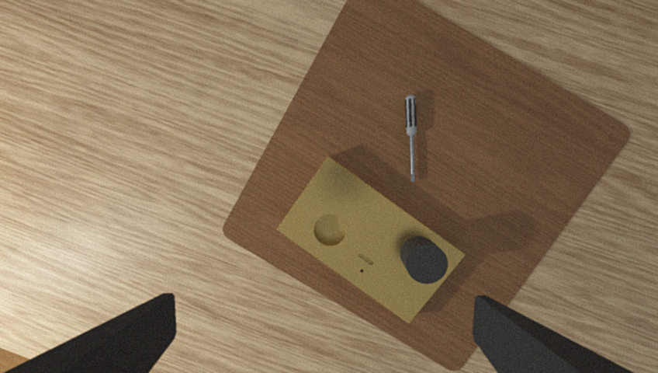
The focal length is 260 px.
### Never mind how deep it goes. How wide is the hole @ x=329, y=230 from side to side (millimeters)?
41

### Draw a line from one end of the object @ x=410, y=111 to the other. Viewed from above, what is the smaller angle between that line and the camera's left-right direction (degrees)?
86

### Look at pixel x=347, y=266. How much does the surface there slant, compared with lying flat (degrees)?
0

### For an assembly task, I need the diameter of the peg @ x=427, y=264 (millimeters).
46

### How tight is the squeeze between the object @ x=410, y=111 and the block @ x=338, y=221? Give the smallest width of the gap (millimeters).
34

